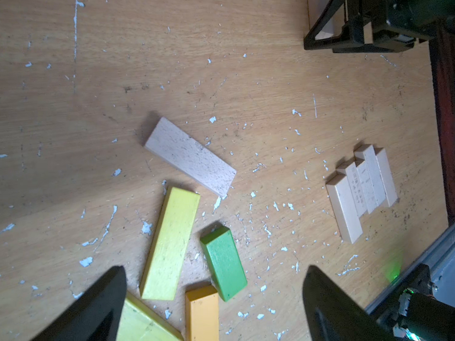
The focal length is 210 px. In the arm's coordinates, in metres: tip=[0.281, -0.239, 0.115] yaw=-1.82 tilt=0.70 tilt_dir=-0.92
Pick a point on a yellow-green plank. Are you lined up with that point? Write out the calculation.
Yellow-green plank: at (170, 244)
Spot straight below the gripper: (159, 229)
Gap right in the picture ≈ 0.009 m
Gap up in the picture ≈ -0.013 m
Picture right, in the arm's axes = (cos(yaw), sin(yaw)) = (cos(-1.82), sin(-1.82)) = (-0.247, -0.969)
Picture up, in the arm's axes = (-sin(yaw), cos(yaw)) = (0.969, -0.247)
Move = gap right * picture right + gap up * picture up = 0.009 * (-0.247, -0.969) + (-0.013) * (0.969, -0.247) = (-0.015, -0.006) m
New position = tip + move = (0.281, -0.239) + (-0.015, -0.006) = (0.266, -0.245) m
Distance to move = sqrt((-0.015)^2 + (-0.006)^2) = 0.016 m
Lined up (within 0.02 m)? 0.016 < 0.02, so yes
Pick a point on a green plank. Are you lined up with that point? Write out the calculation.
Green plank: at (223, 264)
Spot straight below the gripper: (159, 229)
Gap right in the picture ≈ 0.062 m
Gap up in the picture ≈ -0.038 m
Picture right, in the arm's axes = (cos(yaw), sin(yaw)) = (cos(-1.82), sin(-1.82)) = (-0.247, -0.969)
Picture up, in the arm's axes = (-sin(yaw), cos(yaw)) = (0.969, -0.247)
Move = gap right * picture right + gap up * picture up = 0.062 * (-0.247, -0.969) + (-0.038) * (0.969, -0.247) = (-0.052, -0.051) m
New position = tip + move = (0.281, -0.239) + (-0.052, -0.051) = (0.229, -0.290) m
Distance to move = sqrt((-0.052)^2 + (-0.051)^2) = 0.073 m
Lined up (within 0.02 m)? 0.073 >= 0.02, so no
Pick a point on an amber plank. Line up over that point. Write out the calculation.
Amber plank: at (202, 314)
Spot straight below the gripper: (159, 229)
Gap right in the picture ≈ 0.040 m
Gap up in the picture ≈ -0.077 m
Picture right, in the arm's axes = (cos(yaw), sin(yaw)) = (cos(-1.82), sin(-1.82)) = (-0.247, -0.969)
Picture up, in the arm's axes = (-sin(yaw), cos(yaw)) = (0.969, -0.247)
Move = gap right * picture right + gap up * picture up = 0.040 * (-0.247, -0.969) + (-0.077) * (0.969, -0.247) = (-0.084, -0.020) m
New position = tip + move = (0.281, -0.239) + (-0.084, -0.020) = (0.197, -0.259) m
Distance to move = sqrt((-0.084)^2 + (-0.020)^2) = 0.086 m
Already lined up (within 0.02 m)? 0.086 >= 0.02, so no
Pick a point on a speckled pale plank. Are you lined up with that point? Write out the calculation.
Speckled pale plank: at (191, 156)
Spot straight below the gripper: (159, 229)
Gap right in the picture ≈ 0.027 m
Gap up in the picture ≈ 0.061 m
Picture right, in the arm's axes = (cos(yaw), sin(yaw)) = (cos(-1.82), sin(-1.82)) = (-0.247, -0.969)
Picture up, in the arm's axes = (-sin(yaw), cos(yaw)) = (0.969, -0.247)
Move = gap right * picture right + gap up * picture up = 0.027 * (-0.247, -0.969) + 0.061 * (0.969, -0.247) = (0.052, -0.041) m
New position = tip + move = (0.281, -0.239) + (0.052, -0.041) = (0.333, -0.280) m
Distance to move = sqrt(0.052^2 + (-0.041)^2) = 0.066 m
Lined up (within 0.02 m)? 0.066 >= 0.02, so no
